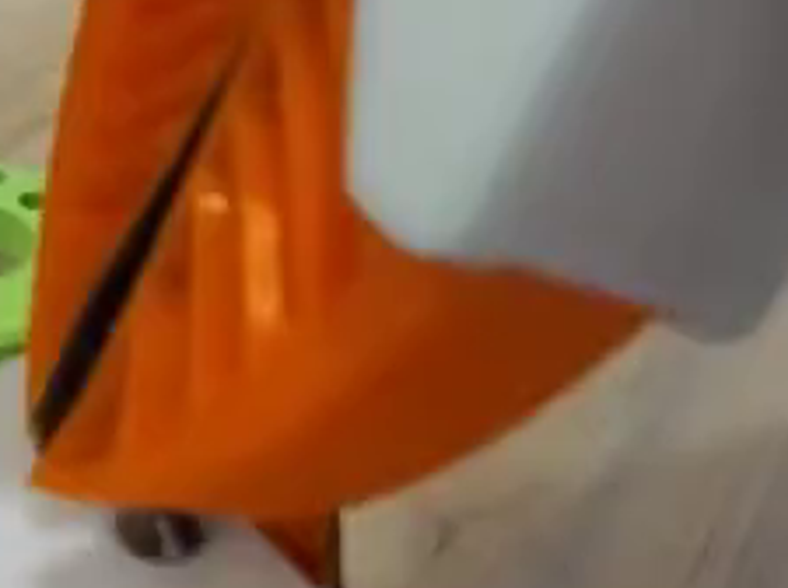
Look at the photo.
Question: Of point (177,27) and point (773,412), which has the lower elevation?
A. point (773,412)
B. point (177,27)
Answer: A.

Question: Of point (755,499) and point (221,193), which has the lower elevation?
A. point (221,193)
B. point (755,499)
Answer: B.

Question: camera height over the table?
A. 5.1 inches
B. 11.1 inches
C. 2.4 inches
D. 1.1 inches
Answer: B.

